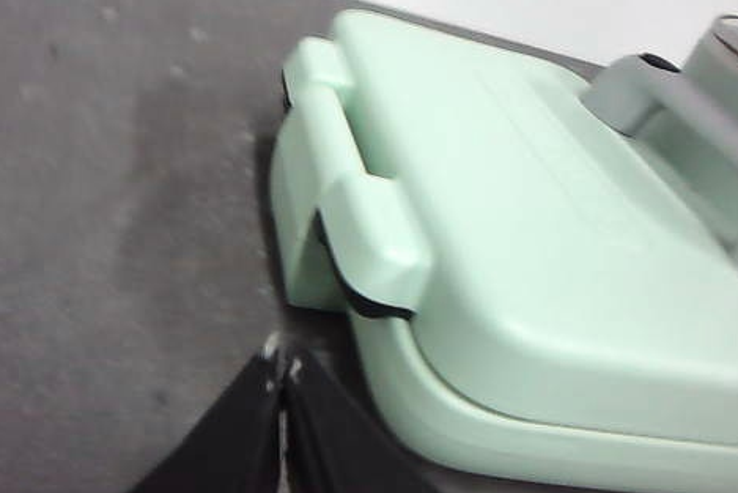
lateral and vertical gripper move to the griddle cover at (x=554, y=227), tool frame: Right 10 cm; down 3 cm.
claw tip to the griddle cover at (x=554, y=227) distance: 17 cm.
